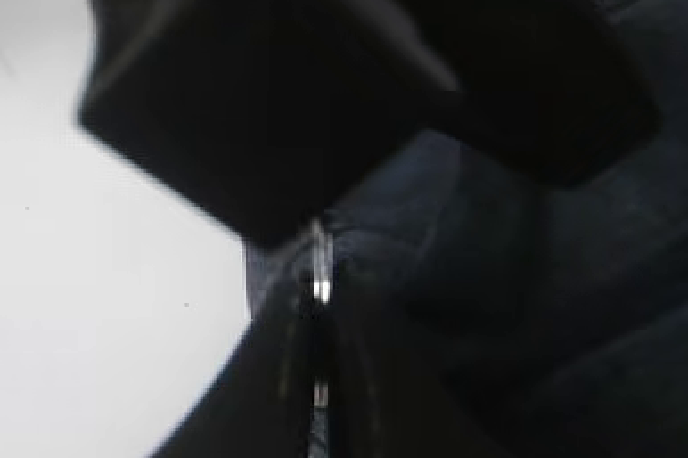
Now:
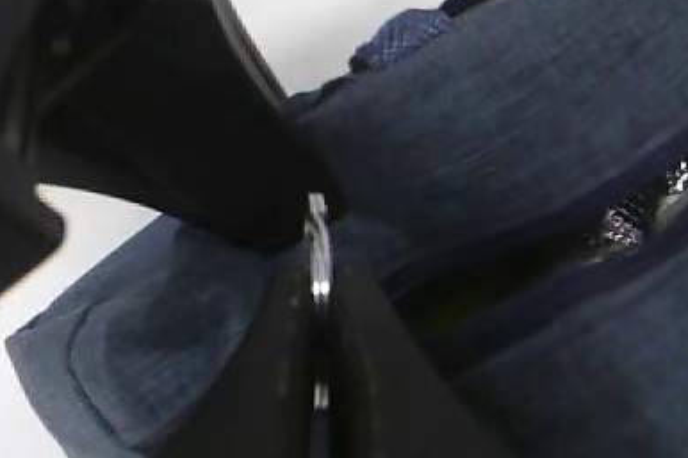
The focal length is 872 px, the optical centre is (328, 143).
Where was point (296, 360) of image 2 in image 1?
on the gripper
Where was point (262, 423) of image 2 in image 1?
on the gripper
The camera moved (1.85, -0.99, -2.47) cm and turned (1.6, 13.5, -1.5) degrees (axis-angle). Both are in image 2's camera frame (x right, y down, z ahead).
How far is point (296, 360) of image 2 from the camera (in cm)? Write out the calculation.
Same point in image 1: it moves with the camera, so can't triangulate
Estimated depth ≈ 9.3 cm
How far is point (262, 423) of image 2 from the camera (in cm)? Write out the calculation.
Same point in image 1: it moves with the camera, so can't triangulate
Estimated depth ≈ 8.0 cm
